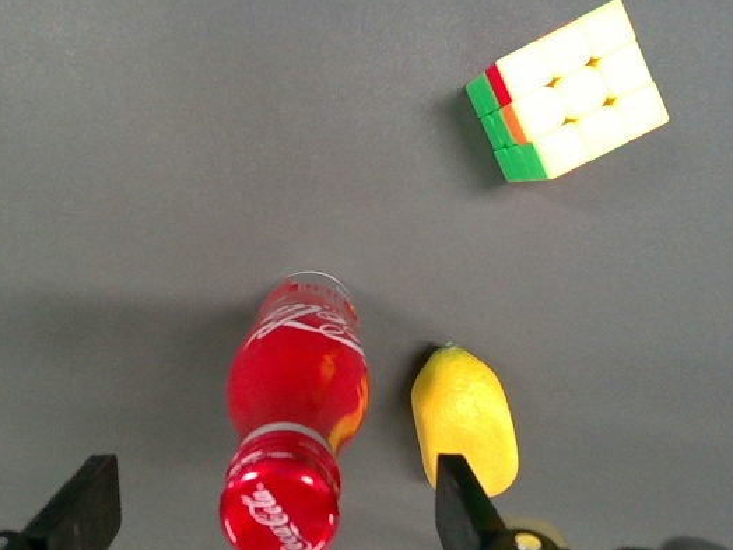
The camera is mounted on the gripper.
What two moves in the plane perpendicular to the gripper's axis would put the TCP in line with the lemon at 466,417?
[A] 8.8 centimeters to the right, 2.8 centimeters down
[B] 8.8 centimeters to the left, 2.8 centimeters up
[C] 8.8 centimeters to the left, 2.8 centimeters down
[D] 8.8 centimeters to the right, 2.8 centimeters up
A
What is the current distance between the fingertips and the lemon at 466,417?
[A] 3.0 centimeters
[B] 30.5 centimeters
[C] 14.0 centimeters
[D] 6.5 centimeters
C
